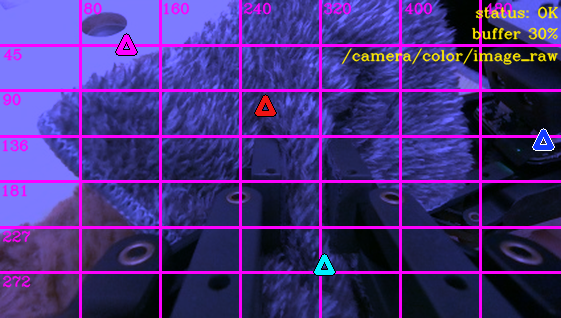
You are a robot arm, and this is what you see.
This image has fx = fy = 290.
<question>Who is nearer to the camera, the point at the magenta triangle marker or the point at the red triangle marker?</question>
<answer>The point at the red triangle marker</answer>
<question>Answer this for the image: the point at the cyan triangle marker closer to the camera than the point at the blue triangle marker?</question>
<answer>Yes</answer>
